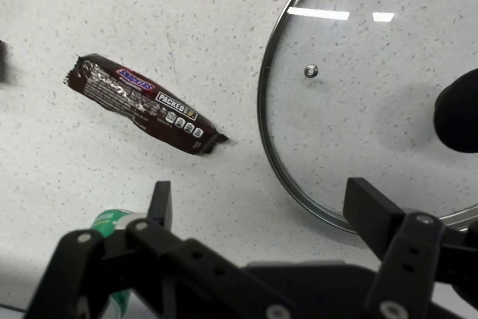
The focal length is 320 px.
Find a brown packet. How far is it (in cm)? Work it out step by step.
Position in the image: (126, 93)
Edge pixels: (136, 125), (160, 85)
Size in the image = √((160 - 136)² + (125 - 85)²) = 47 px
Physical size ≈ 3.8 cm
Distance = focal length · physical size / size in the image = 320 · 3.8 / 47 = 25.9 cm
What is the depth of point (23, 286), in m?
0.38
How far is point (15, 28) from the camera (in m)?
0.27
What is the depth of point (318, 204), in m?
0.31
